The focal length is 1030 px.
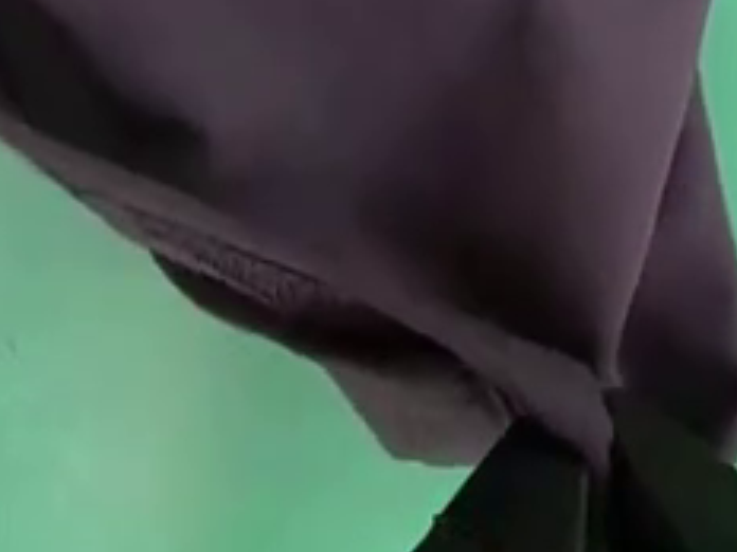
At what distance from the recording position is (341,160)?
158 mm

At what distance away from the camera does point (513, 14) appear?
0.503 ft

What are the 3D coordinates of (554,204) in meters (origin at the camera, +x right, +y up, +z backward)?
(0.028, 0.011, -0.155)

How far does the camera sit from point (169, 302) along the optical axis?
0.174 metres

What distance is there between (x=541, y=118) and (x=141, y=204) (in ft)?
0.201

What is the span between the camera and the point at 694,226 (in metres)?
0.173

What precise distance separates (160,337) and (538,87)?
75 millimetres

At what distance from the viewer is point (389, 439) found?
0.182 meters

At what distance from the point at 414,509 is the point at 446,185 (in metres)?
0.065

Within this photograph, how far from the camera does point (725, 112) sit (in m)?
0.171

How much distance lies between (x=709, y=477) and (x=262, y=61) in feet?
0.323

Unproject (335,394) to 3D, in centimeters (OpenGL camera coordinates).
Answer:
(-0.5, -2.1, -18.1)

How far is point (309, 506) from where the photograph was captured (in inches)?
7.37

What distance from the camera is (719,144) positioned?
0.173 metres

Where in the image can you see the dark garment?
(535, 401)
